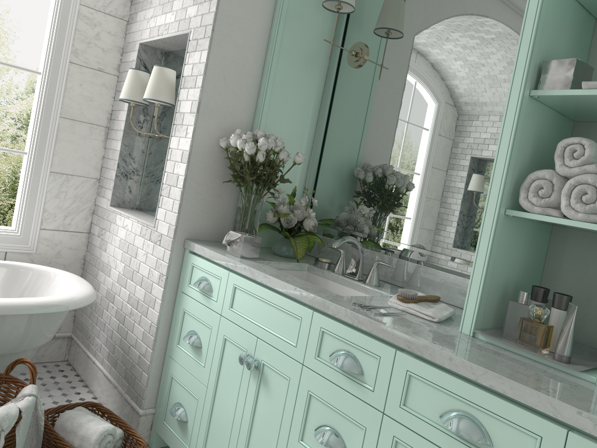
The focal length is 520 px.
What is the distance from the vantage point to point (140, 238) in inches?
118

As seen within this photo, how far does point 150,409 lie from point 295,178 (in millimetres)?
1510

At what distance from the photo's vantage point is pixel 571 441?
1244mm

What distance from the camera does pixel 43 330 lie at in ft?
8.53

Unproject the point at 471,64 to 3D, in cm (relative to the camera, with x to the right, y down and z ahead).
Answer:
(81, -64, 241)

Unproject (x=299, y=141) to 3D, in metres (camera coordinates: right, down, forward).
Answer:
(0.01, -0.36, 3.08)

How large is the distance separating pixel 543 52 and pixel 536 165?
395 mm

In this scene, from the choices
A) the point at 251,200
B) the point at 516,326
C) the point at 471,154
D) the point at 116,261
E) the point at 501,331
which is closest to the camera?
the point at 501,331

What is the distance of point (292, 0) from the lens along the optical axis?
2903mm

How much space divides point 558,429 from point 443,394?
1.07 ft

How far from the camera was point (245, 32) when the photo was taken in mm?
2804

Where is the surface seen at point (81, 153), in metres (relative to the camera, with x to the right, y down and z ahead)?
(-1.48, -0.33, 3.52)

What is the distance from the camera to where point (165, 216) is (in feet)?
9.20

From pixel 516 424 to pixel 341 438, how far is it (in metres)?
0.65

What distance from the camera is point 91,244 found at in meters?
3.59

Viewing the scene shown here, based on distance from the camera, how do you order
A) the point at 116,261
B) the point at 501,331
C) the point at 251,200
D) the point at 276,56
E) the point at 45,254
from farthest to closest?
the point at 45,254 > the point at 116,261 > the point at 276,56 > the point at 251,200 > the point at 501,331

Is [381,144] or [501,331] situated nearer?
[501,331]

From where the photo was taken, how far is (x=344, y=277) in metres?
2.52

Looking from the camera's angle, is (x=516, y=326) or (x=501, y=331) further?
(x=516, y=326)

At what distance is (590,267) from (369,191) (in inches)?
45.3

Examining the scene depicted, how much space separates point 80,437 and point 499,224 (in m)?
1.93

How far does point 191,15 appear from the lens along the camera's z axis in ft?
9.42

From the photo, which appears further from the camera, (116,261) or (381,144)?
(116,261)
